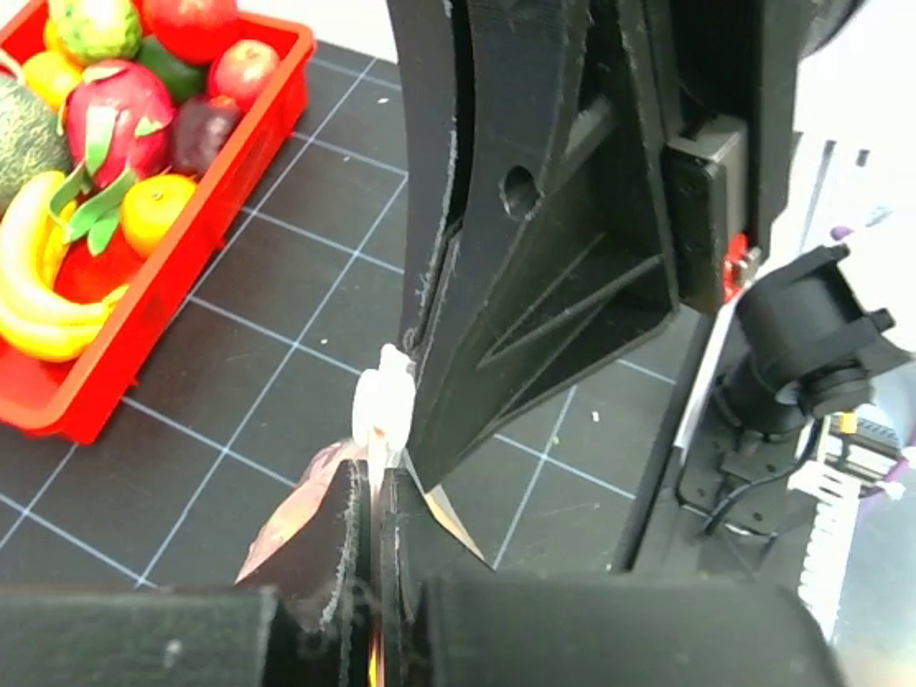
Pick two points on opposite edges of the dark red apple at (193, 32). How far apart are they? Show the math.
Physical size ≈ 7.7 cm
Edge pixels: (150, 32), (239, 32)
Size in pixels = 239 − 150 = 89 px
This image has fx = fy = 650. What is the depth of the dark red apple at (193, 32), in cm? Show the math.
Distance from the camera = focal length × physical size / size in pixels = 650 × 7.7 / 89 = 56.2 cm
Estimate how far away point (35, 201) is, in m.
0.518
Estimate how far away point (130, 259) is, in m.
0.563
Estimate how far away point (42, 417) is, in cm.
42.2
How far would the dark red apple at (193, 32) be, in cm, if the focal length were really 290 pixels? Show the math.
Distance from the camera = focal length × physical size / size in pixels = 290 × 7.7 / 89 = 25.1 cm
